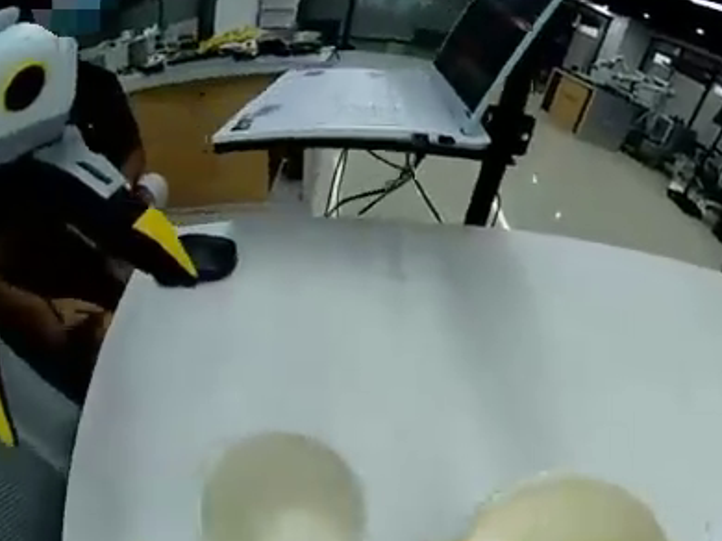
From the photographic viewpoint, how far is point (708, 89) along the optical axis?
3.21 metres

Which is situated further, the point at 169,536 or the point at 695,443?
the point at 695,443

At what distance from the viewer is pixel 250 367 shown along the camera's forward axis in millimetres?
321

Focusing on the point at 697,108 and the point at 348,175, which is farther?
the point at 697,108

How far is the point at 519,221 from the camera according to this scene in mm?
1977

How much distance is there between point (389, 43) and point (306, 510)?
586.6 cm

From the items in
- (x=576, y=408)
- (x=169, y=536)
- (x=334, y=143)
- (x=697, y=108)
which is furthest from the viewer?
(x=697, y=108)

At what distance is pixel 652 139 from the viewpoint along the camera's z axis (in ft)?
12.04

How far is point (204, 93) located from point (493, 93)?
1.55 m

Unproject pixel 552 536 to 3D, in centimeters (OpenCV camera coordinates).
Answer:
(7.0, 10.1, 10.9)

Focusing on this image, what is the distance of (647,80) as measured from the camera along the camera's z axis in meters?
3.33

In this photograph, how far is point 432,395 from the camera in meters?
0.31

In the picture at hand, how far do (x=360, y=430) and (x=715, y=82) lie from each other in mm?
5996

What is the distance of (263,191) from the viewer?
1.84 meters

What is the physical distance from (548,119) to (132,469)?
5.07 metres

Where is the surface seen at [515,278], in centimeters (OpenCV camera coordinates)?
(18.7, 0.7, 44.7)

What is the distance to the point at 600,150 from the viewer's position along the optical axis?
3.63 meters

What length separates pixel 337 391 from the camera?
0.31 m

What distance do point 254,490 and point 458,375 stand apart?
0.23m

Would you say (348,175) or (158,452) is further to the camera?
(348,175)

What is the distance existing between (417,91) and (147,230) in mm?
408

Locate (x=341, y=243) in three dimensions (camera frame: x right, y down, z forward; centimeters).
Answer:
(-2.4, -3.2, 46.4)

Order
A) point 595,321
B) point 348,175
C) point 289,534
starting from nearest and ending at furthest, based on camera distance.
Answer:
1. point 289,534
2. point 595,321
3. point 348,175
